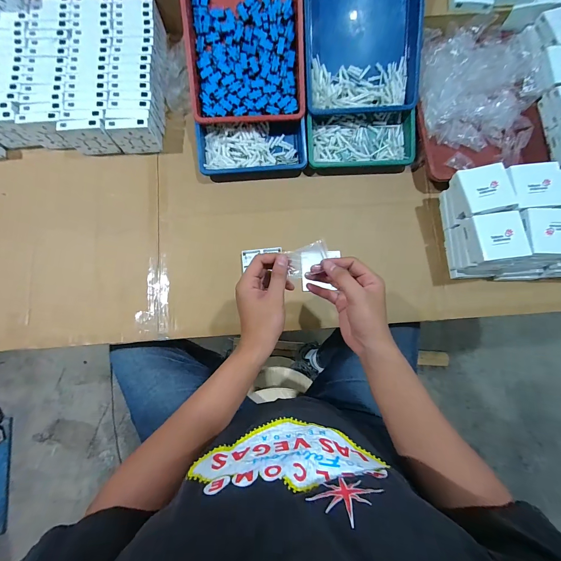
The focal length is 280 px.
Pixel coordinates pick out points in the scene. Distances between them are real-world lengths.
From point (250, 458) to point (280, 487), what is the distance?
59 millimetres

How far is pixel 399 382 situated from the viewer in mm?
380

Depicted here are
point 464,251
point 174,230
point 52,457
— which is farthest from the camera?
point 52,457

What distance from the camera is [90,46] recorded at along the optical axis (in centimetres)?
58.0

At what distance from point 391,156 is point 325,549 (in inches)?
26.35

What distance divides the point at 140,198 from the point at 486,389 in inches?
63.27

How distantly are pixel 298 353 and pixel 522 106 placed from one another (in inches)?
39.95

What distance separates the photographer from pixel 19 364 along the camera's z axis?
1.25m

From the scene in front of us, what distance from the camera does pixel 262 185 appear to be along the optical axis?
0.63 meters

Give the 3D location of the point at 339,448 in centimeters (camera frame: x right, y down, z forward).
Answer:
(7.2, 20.3, 34.5)

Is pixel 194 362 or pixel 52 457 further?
pixel 52 457

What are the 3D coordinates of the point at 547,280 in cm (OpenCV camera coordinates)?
(55.7, 0.0, 59.6)

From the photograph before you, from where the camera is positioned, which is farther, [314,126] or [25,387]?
[25,387]

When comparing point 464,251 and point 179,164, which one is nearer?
point 464,251

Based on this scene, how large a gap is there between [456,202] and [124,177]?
708mm

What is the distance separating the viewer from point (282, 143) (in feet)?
2.07

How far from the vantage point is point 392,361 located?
1.242 feet

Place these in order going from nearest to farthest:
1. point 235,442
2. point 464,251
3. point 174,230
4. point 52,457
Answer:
point 235,442 < point 464,251 < point 174,230 < point 52,457

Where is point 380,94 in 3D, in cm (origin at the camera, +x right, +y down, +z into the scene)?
(21.3, -39.8, 60.6)

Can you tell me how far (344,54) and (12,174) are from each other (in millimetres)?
775

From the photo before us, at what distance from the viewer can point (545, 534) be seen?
305 mm

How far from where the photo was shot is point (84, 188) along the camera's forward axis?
0.65m

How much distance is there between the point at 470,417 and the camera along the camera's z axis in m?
1.36
